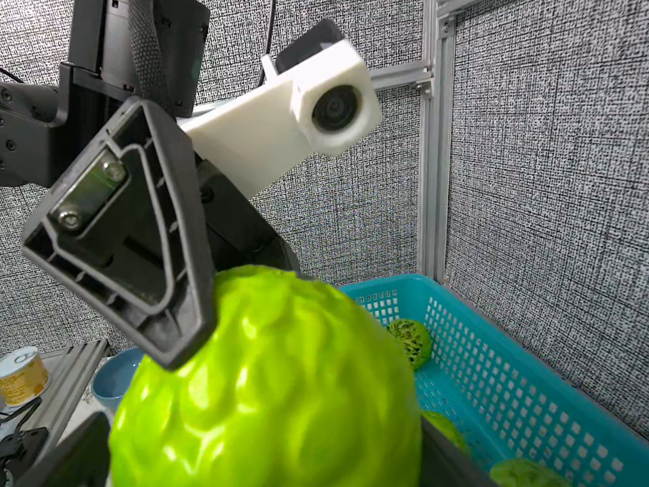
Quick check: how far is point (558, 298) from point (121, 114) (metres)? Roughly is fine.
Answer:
0.57 metres
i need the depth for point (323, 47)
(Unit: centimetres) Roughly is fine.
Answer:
13 centimetres
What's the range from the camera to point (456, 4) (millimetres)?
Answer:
554 millimetres
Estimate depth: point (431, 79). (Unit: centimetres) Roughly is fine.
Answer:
64 centimetres
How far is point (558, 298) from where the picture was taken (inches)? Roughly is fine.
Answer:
20 inches
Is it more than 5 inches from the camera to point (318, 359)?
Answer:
Nope
